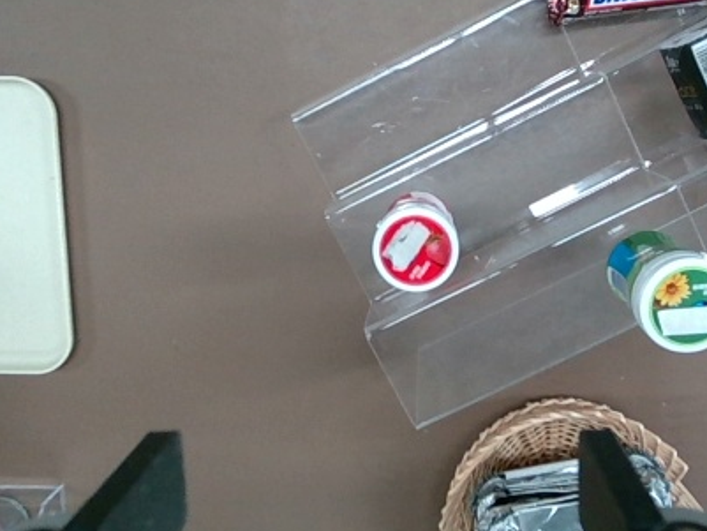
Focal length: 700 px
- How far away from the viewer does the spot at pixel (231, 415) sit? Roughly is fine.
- 65 centimetres
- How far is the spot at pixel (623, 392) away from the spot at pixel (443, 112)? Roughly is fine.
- 29 centimetres
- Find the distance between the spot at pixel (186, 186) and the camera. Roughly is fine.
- 60 centimetres
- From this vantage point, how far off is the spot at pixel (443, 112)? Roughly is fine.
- 55 centimetres
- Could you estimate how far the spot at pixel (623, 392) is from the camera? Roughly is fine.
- 60 centimetres
